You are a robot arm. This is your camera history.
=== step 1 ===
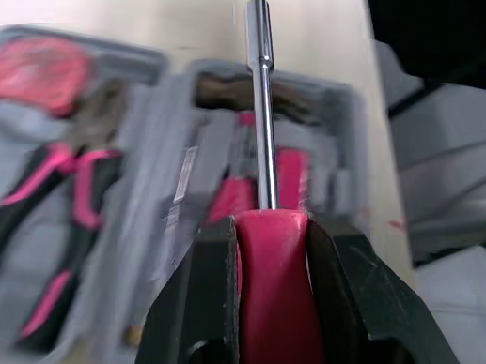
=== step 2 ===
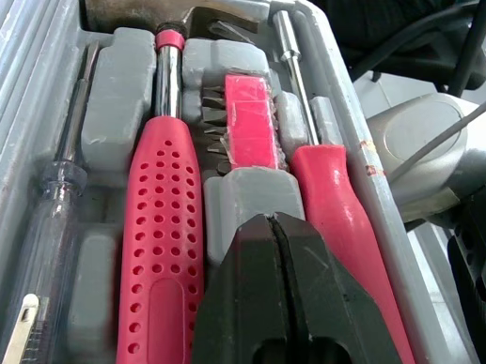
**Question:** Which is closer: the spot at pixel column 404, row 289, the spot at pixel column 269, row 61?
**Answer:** the spot at pixel column 404, row 289

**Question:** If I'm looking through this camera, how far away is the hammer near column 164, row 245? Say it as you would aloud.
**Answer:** four inches

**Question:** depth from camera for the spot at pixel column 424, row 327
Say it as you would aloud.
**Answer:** four inches

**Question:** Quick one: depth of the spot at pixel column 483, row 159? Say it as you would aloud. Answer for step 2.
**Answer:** nine inches

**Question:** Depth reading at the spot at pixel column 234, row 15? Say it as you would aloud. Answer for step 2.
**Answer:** seven inches

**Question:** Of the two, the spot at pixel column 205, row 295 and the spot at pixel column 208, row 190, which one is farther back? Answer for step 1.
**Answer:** the spot at pixel column 208, row 190

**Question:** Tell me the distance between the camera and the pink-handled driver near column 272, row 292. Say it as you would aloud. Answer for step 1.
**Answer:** three inches

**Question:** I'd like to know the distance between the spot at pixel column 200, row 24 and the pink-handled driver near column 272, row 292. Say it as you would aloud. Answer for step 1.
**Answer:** ten inches

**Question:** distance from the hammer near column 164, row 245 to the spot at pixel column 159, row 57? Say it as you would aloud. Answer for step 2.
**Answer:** three inches

